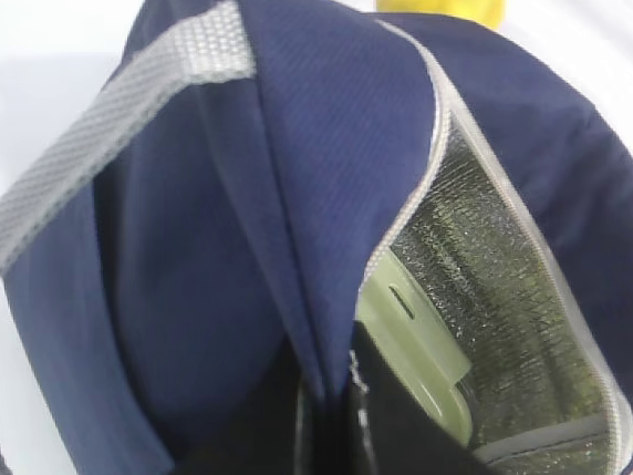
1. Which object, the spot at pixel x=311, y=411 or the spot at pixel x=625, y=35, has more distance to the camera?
the spot at pixel x=625, y=35
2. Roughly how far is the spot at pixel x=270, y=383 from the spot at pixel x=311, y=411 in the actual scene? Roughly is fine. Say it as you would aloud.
nine millimetres
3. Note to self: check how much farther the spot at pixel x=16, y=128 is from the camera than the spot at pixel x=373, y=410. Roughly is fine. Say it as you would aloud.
two hundred fifty-eight millimetres
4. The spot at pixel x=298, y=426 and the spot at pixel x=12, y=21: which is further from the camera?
the spot at pixel x=12, y=21
